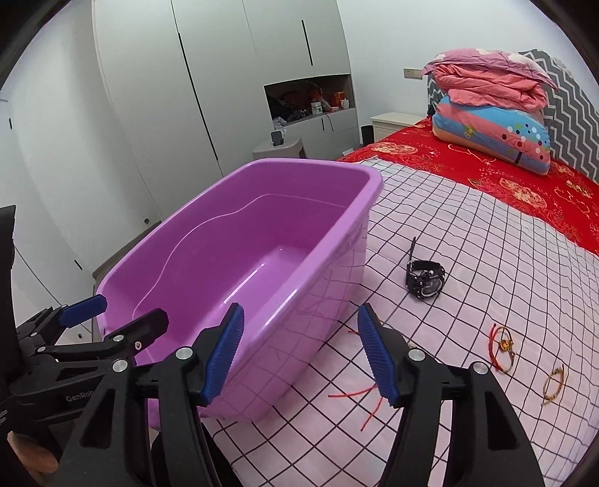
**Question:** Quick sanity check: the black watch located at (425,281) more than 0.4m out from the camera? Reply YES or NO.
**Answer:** NO

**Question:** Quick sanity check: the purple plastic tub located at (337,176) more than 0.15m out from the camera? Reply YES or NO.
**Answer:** YES

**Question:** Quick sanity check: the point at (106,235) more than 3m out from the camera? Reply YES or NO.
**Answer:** NO

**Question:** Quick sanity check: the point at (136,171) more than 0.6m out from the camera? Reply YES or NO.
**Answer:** YES

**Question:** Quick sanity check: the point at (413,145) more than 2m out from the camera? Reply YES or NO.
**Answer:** NO

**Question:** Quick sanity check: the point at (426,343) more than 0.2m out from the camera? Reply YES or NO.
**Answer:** YES

